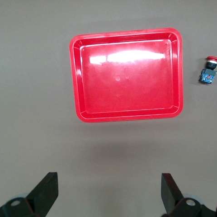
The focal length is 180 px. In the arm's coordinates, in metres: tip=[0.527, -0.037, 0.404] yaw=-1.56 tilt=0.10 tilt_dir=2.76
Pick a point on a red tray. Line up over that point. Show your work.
Red tray: pixel (126, 75)
Where the gripper would land: (122, 106)
Gap right in the image ≈ 0.013 m
Gap up in the image ≈ 0.101 m
Image right, in the arm's axes = (cos(yaw), sin(yaw)) = (cos(-1.56), sin(-1.56)) = (0.011, -1.000)
Image up, in the arm's axes = (-sin(yaw), cos(yaw)) = (1.000, 0.011)
Move = gap right × image right + gap up × image up = 0.013 × (0.011, -1.000) + 0.101 × (1.000, 0.011) = (0.101, -0.012) m
Goal = tip + move = (0.527, -0.037) + (0.101, -0.012) = (0.628, -0.049) m
Length of the move = √(0.101² + (-0.012)²) = 0.102 m
Lined up to begin with (within 0.02 m)? 0.102 ≥ 0.02, so no
